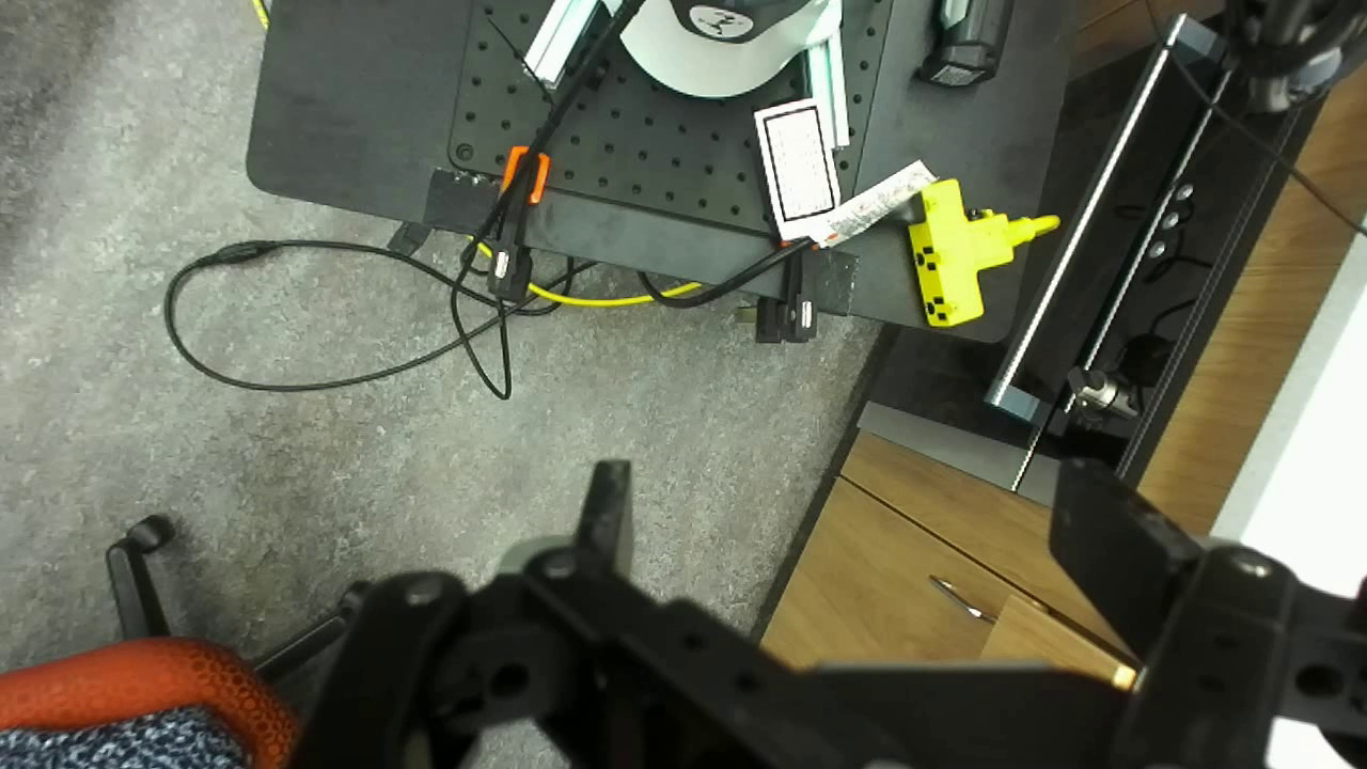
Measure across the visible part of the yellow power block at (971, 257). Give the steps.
Real span ≈ 10.3 cm
Opposite edges: (946, 326), (989, 209)
Apparent span = sqrt((989 - 946)^2 + (326 - 209)^2) = 125 px
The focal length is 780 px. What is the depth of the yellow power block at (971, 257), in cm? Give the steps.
Distance from the camera = focal length * real span / apparent span = 780 * 10.3 / 125 = 64.3 cm
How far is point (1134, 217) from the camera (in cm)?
79.0
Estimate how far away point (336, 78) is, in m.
0.58
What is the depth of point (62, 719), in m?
0.81
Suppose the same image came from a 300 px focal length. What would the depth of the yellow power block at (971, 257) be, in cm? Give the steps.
Distance from the camera = focal length * real span / apparent span = 300 * 10.3 / 125 = 24.7 cm
